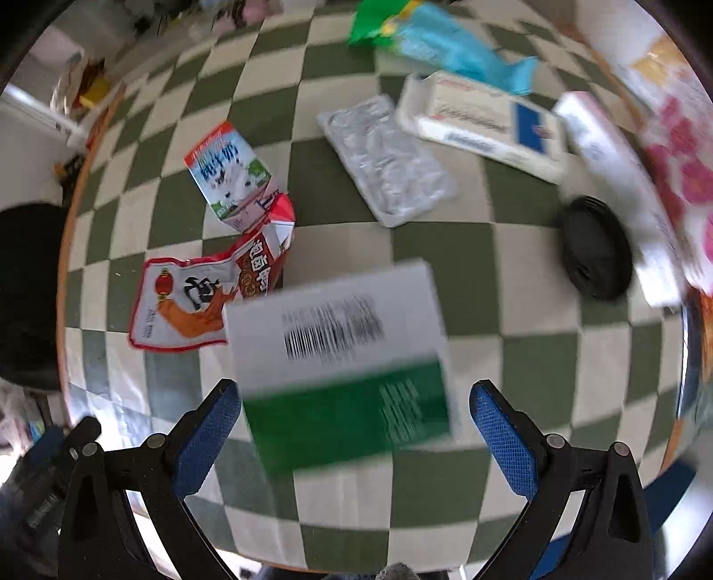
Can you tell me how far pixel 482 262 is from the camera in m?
0.185

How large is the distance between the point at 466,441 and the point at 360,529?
0.409 ft

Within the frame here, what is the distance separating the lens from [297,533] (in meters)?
0.187

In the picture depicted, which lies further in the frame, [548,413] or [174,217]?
[174,217]

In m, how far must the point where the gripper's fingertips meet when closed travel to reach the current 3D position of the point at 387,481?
0.119

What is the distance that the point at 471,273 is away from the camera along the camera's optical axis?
0.185 metres

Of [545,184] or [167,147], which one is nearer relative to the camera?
[545,184]

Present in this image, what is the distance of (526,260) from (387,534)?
0.855 ft

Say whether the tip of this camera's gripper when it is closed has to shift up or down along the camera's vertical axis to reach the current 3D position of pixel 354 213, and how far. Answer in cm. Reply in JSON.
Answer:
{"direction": "up", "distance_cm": 10.3}

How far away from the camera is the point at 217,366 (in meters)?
0.199

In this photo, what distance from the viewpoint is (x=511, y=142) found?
0.558 feet

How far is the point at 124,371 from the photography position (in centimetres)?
21.7

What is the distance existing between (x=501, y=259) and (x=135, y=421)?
15.57 inches

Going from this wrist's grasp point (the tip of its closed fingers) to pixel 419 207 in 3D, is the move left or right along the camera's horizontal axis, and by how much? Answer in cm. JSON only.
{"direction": "right", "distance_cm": 4.6}

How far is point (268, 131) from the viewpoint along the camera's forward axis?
0.698 ft

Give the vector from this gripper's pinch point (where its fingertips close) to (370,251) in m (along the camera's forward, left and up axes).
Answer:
(0.066, -0.010, 0.073)

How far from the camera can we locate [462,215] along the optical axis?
189 millimetres

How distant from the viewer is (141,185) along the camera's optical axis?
0.761 ft

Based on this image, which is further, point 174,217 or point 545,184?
point 174,217

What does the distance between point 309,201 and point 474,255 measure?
0.132 m

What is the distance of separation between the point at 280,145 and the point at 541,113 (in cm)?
25.5

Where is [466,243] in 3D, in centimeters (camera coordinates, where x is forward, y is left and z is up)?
(18.7, -8.3, 4.4)

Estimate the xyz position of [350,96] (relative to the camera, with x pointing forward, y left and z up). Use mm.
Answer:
(205, 3, 193)

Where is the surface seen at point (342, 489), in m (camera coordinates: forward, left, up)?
(0.185, 0.009, -0.151)

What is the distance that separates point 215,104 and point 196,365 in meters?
0.284
